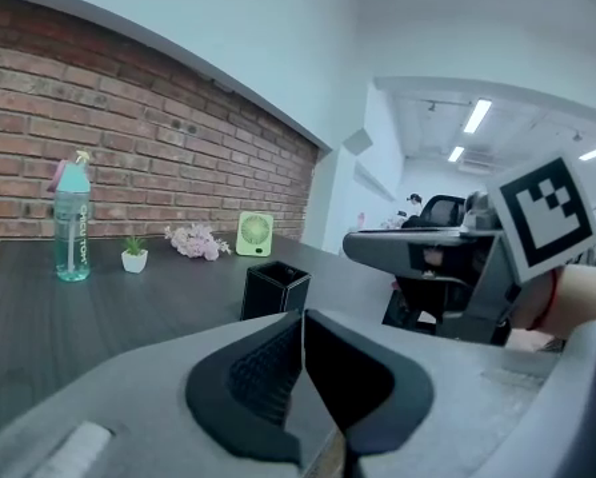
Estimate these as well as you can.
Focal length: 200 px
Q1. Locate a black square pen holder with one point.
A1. (276,290)

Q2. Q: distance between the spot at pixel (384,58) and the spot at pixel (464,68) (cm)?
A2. 67.1 centimetres

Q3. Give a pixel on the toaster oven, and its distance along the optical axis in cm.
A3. The camera can't see the toaster oven from here.

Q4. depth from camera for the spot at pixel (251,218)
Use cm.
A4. 76.6 centimetres

